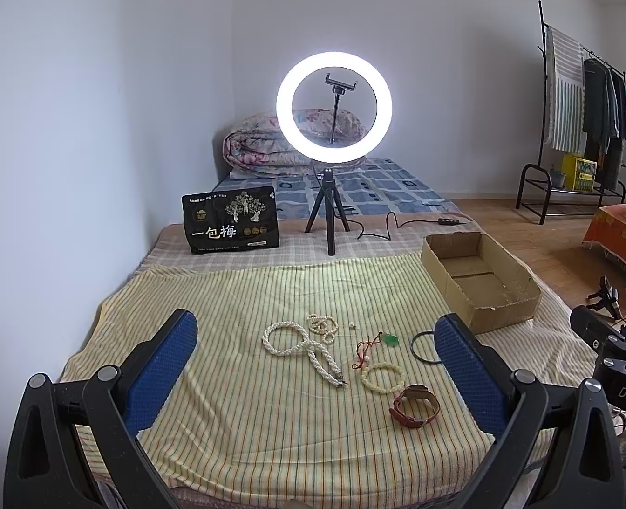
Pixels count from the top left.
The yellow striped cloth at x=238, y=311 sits 48.8 cm from the camera.
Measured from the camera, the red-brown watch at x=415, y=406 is 31.3 cm away.
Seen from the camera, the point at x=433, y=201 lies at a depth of 102.0 cm.
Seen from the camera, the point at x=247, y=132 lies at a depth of 121.8 cm.
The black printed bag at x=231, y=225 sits 66.3 cm from the camera.
